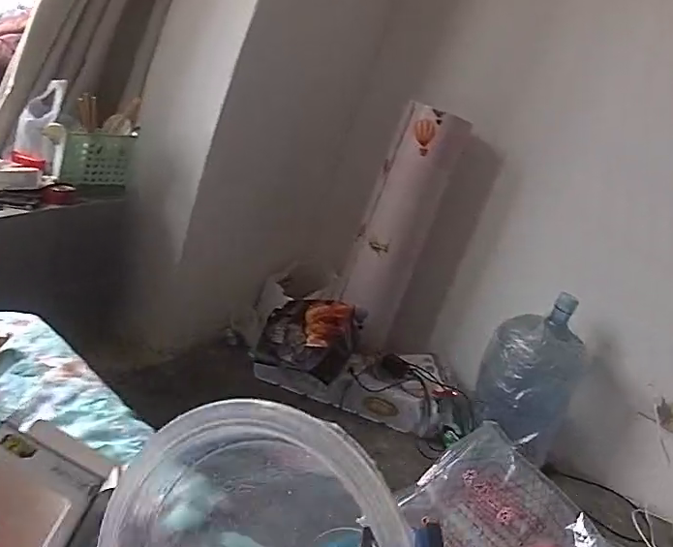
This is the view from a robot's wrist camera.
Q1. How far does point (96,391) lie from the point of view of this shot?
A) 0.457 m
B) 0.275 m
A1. A) 0.457 m

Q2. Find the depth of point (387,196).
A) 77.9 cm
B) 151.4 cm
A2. B) 151.4 cm

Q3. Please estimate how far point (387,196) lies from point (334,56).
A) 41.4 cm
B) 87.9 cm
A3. A) 41.4 cm

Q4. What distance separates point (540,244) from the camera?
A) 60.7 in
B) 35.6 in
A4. A) 60.7 in

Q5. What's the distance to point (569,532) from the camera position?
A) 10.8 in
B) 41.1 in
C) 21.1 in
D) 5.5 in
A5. A) 10.8 in

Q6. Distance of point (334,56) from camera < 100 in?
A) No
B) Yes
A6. B) Yes

